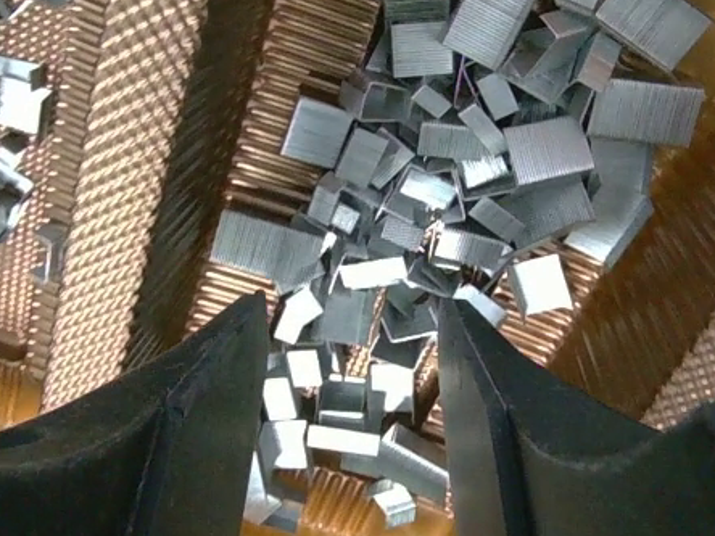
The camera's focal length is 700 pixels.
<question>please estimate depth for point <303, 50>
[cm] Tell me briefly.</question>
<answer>From the lens, point <303, 50> is about 14.5 centimetres away.</answer>
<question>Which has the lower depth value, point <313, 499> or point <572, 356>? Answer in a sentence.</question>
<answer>Looking at point <313, 499> and point <572, 356>, what sits nearer the lens is point <572, 356>.</answer>
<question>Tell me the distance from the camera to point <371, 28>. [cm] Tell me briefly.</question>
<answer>The camera sees point <371, 28> at a depth of 14.3 centimetres.</answer>
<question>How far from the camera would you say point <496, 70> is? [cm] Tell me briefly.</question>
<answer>The camera's distance to point <496, 70> comes out to 13.7 centimetres.</answer>
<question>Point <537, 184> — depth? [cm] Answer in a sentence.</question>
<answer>In this image, the depth of point <537, 184> is roughly 14.7 centimetres.</answer>
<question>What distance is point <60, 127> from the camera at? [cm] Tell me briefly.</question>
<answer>The camera sees point <60, 127> at a depth of 16.7 centimetres.</answer>
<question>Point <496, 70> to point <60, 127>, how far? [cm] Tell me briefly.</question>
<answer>The distance from point <496, 70> to point <60, 127> is 10.3 centimetres.</answer>
